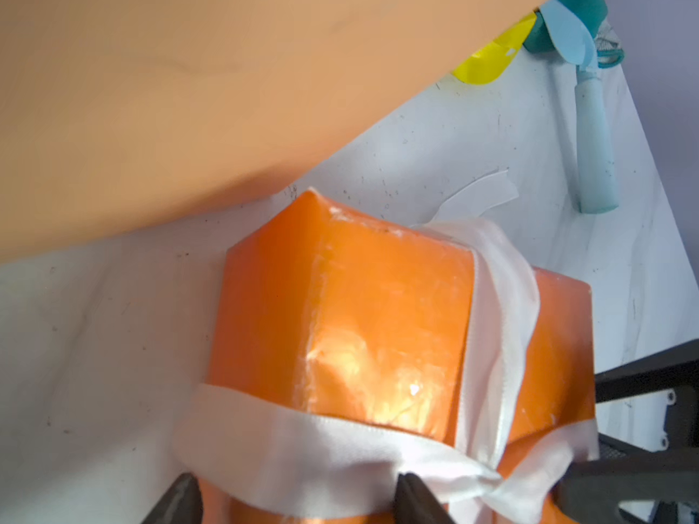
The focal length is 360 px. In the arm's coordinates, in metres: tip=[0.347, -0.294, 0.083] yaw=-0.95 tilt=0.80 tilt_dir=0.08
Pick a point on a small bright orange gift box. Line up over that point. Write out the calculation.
Small bright orange gift box: at (349, 294)
Going straight down, the gripper lands at: (304, 494)
Gap right in the image ≈ 0.003 m
Gap up in the image ≈ 0.047 m
Image right, in the arm's axes = (cos(yaw), sin(yaw)) = (cos(-0.95), sin(-0.95)) = (0.582, -0.813)
Image up, in the arm's axes = (-sin(yaw), cos(yaw)) = (0.813, 0.582)
Move = gap right × image right + gap up × image up = 0.003 × (0.582, -0.813) + 0.047 × (0.813, 0.582) = (0.040, 0.025) m
Goal = tip + move = (0.347, -0.294) + (0.040, 0.025) = (0.387, -0.269) m
Distance to move = √(0.040² + 0.025²) = 0.047 m
Already lined up (within 0.02 m)? 0.047 ≥ 0.02, so no
